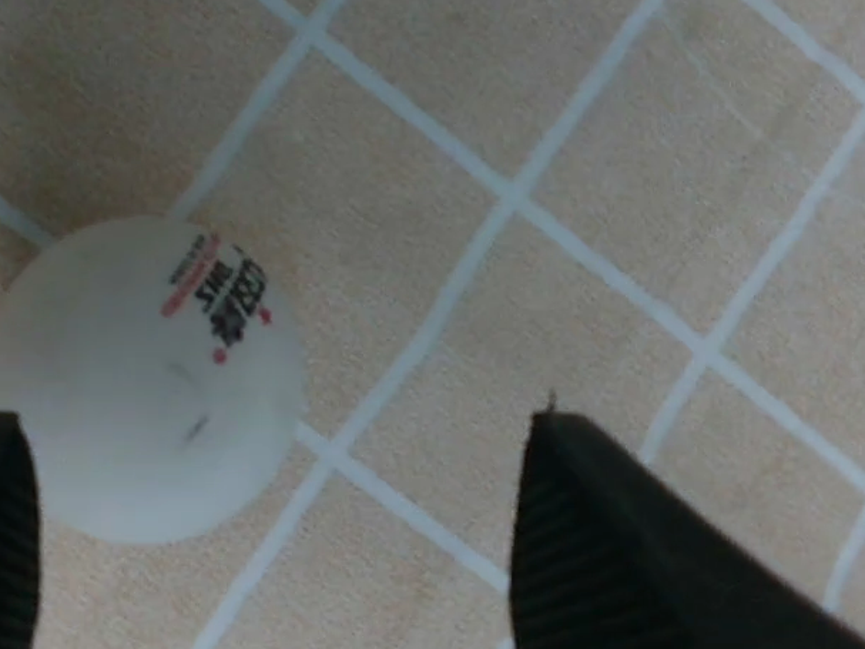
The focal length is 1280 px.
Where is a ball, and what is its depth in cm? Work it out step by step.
Position in the image: (144, 335)
Edge pixels: (79, 231), (224, 521)
Apparent span = sqrt((224 - 79)^2 + (521 - 231)^2) = 324 px
Real span ≈ 3.8 cm
Distance from the camera = focal length * real span / apparent span = 1280 * 3.8 / 324 = 15.0 cm
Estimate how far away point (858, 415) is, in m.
0.206
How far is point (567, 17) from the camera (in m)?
0.194
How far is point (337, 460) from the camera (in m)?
0.187
